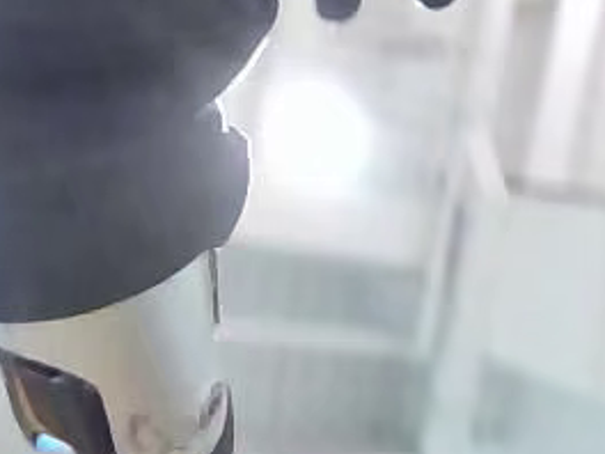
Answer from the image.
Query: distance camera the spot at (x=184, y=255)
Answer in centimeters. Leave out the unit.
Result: 7.8
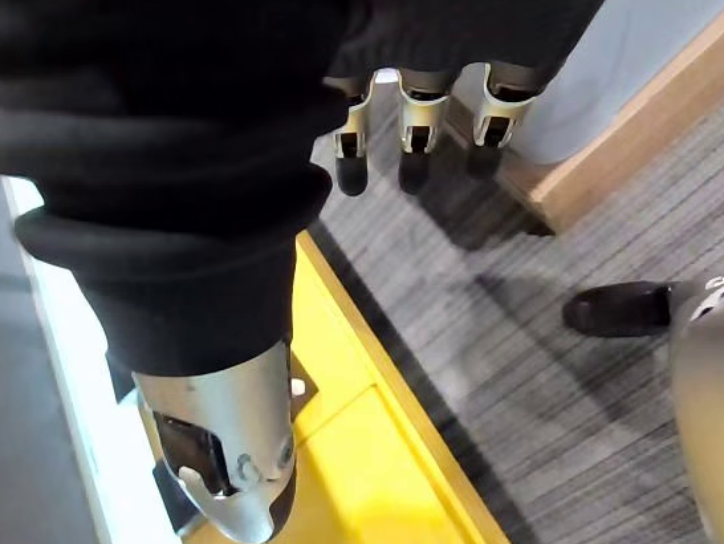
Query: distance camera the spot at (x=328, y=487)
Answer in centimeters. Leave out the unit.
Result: 47.3
